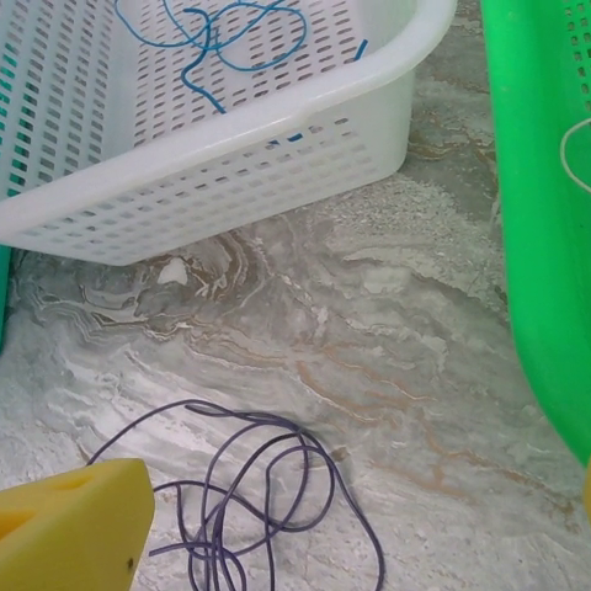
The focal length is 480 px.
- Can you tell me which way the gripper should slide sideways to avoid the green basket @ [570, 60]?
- Left.
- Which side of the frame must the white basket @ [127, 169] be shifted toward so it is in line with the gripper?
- Right.
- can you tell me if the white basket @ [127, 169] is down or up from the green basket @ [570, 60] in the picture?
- Down.
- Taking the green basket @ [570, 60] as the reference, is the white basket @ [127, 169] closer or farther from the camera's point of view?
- Closer.
